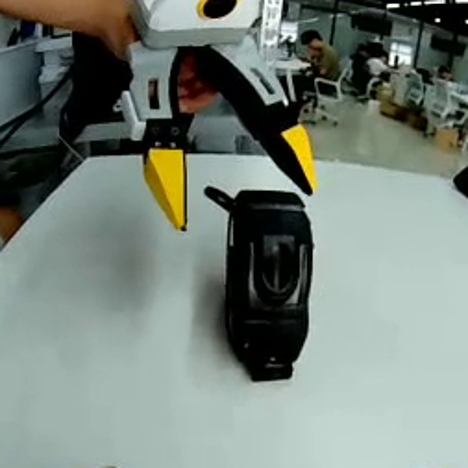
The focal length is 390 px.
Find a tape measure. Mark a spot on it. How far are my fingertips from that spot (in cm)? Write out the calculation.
Where the fingertips would meet: at (279, 459), depth: about 12.5 cm
Tape measure: at (270, 282), depth: about 20.9 cm
Forward = object depth - fingertip depth = 20.9 - 12.5 = 8.4 cm
Right of the fingertips: about -0.3 cm
Down from the fingertips: about -6.1 cm
Straight-line distance = sqrt(forward^2 + right^2 + down^2) = sqrt(8.4^2 + (-0.3)^2 + (-6.1)^2) = 10.4 cm
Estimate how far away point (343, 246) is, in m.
0.342
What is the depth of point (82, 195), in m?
0.405
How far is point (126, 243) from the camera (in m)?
0.320
